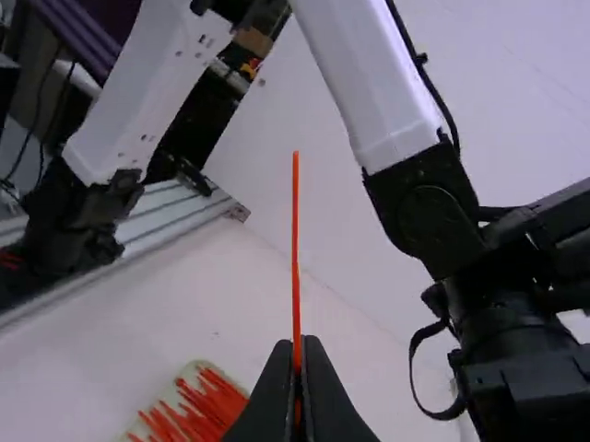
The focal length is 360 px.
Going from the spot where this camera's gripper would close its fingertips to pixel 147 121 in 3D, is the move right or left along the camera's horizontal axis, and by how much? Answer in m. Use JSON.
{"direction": "left", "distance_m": 0.132}

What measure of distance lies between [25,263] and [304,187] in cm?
53.8

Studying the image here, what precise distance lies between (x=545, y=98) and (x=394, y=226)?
627 millimetres

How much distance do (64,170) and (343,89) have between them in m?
0.278

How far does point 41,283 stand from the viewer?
1.292 ft

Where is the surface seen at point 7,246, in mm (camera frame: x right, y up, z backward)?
(-317, -23, -394)

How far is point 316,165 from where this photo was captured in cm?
78.9

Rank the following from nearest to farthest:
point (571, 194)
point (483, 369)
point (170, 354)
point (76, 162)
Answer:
1. point (483, 369)
2. point (571, 194)
3. point (76, 162)
4. point (170, 354)

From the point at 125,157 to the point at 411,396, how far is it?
669 mm

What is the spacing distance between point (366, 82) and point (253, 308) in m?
0.500

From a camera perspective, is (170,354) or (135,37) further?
(170,354)

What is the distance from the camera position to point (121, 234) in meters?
0.539

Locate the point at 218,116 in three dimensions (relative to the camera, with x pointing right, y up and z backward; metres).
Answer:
(-0.365, 0.514, -1.704)

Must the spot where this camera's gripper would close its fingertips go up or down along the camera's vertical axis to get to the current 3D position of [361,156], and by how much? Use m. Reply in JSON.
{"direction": "up", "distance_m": 0.078}

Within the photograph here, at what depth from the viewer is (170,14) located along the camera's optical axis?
0.273 m

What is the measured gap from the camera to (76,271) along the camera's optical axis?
0.431m

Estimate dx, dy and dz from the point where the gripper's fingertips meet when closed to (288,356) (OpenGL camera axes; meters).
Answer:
(-0.002, 0.006, 0.015)

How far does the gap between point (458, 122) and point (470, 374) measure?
65.1 centimetres

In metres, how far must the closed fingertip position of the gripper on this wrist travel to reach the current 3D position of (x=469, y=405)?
0.110

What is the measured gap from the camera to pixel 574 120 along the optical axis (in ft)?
2.127

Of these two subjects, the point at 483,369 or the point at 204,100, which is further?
the point at 204,100

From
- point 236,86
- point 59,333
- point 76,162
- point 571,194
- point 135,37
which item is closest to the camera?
point 571,194

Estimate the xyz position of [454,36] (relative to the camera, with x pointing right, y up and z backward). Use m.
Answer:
(0.293, 0.350, -0.662)

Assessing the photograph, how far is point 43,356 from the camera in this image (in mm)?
378

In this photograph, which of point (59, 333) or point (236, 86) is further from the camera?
point (236, 86)

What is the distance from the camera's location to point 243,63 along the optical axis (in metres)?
1.617

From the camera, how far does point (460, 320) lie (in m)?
0.215
